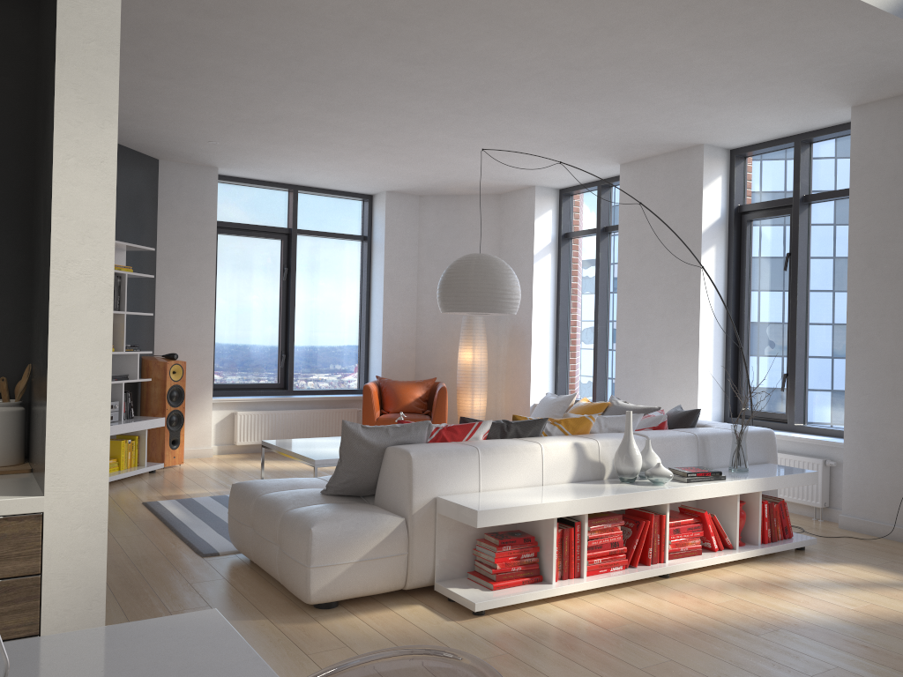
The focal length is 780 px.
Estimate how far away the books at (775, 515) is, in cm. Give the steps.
Edge pixels: (771, 495), (779, 540)
True span: about 29.0 cm
Apparent span = sqrt((779 - 771)^2 + (540 - 495)^2) = 46 px
Depth = focal length * true span / apparent span = 780 * 29.0 / 46 = 491.7 cm
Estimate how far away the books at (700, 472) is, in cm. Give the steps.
Edge pixels: (671, 472), (723, 474)
True span: about 30.0 cm
Apparent span = sqrt((723 - 671)^2 + (474 - 472)^2) = 52 px
Depth = focal length * true span / apparent span = 780 * 30.0 / 52 = 450.0 cm
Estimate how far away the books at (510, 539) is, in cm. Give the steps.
Edge pixels: (484, 542), (534, 536)
True span: about 25.0 cm
Apparent span = sqrt((534 - 484)^2 + (542 - 536)^2) = 50 px
Depth = focal length * true span / apparent span = 780 * 25.0 / 50 = 390.0 cm
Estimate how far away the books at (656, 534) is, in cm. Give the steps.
Edge pixels: (654, 510), (646, 565)
True span: about 30.9 cm
Apparent span = sqrt((654 - 646)^2 + (565 - 510)^2) = 56 px
Depth = focal length * true span / apparent span = 780 * 30.9 / 56 = 430.4 cm
